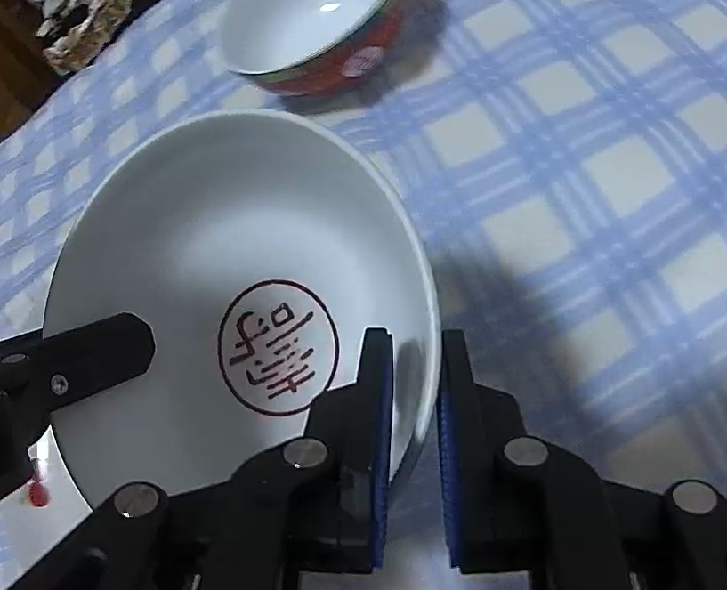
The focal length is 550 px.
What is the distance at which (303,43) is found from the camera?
29.4cm

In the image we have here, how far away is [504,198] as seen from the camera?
0.723ft

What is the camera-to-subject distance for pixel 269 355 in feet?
0.523

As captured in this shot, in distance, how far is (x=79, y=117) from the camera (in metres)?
0.414

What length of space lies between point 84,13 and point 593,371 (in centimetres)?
136.1

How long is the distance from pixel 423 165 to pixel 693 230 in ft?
0.396

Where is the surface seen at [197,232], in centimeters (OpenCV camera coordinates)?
(-5.1, -1.8, 16.1)

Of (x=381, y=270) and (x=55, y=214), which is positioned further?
(x=55, y=214)

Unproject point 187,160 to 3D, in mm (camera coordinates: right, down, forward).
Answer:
(-50, -36, 146)

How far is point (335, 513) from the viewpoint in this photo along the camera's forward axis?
76 millimetres

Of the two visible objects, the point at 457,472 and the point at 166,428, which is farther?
the point at 166,428

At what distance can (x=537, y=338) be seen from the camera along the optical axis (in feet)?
0.648

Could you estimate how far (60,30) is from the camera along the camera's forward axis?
108.3 cm

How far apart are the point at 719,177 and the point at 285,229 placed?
16.8cm

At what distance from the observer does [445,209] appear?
0.229 metres

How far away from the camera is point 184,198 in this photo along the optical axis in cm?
15.4

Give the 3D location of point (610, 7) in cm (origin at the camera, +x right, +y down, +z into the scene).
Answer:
(12.8, -14.6, 23.5)

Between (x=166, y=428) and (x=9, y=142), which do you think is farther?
(x=9, y=142)

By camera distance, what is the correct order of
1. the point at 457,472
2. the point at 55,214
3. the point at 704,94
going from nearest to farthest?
the point at 457,472, the point at 704,94, the point at 55,214

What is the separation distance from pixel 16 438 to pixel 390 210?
9.3 cm

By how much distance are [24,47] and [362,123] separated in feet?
4.495

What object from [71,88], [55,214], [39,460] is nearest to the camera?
[39,460]

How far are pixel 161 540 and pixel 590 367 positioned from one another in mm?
160
